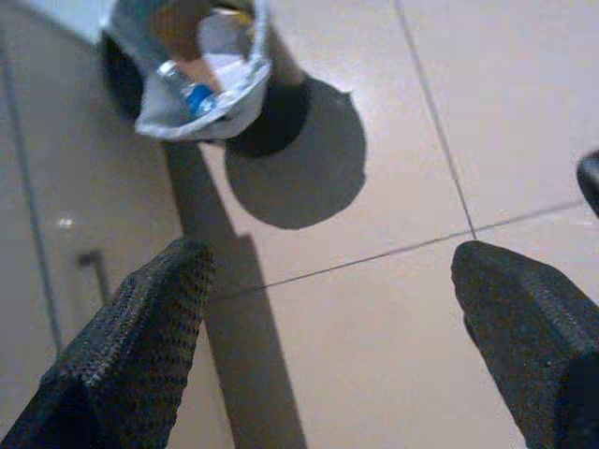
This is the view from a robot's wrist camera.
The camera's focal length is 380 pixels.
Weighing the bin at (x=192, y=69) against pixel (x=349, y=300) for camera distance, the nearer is the bin at (x=192, y=69).
